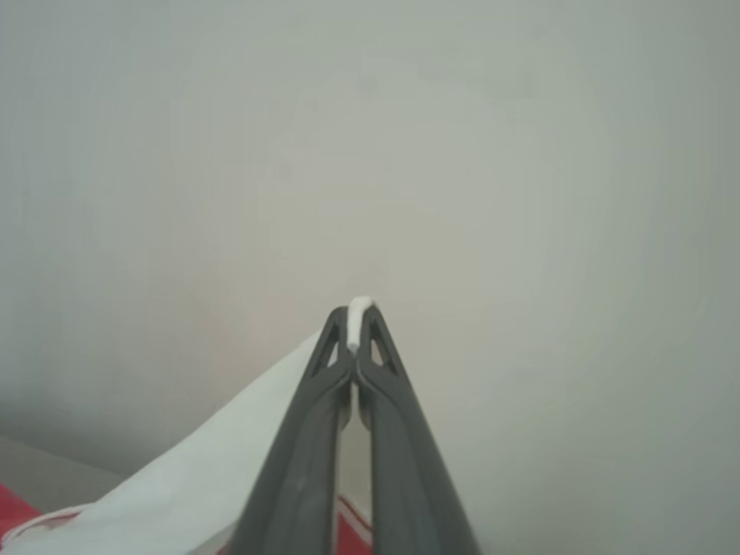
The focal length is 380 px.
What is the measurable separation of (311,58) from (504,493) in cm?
62.0

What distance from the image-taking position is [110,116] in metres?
0.44

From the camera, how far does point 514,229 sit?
1.434ft

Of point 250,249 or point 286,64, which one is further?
point 250,249

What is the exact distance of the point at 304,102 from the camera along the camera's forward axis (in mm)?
419

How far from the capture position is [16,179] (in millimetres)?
470

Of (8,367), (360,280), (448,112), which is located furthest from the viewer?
(8,367)

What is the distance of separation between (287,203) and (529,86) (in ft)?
0.94

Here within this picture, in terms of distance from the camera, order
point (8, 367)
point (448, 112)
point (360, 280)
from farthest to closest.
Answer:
1. point (8, 367)
2. point (360, 280)
3. point (448, 112)

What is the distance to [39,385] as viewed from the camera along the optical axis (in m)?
0.55

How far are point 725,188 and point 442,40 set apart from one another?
340 mm

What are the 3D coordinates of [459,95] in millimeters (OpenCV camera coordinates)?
(93, -188, 402)

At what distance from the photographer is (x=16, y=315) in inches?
20.44

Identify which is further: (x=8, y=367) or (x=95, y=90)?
(x=8, y=367)

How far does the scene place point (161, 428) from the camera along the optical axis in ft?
1.79

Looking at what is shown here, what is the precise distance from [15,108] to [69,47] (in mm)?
109

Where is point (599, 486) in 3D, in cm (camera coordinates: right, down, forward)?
(33.4, 30.3, 51.5)

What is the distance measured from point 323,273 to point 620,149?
353mm

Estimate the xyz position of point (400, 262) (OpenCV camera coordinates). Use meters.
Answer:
(0.037, -0.018, 0.460)

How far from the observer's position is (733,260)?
16.45 inches

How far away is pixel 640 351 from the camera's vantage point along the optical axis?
461 millimetres

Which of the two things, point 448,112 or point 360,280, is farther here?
point 360,280

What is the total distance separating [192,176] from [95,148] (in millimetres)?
125
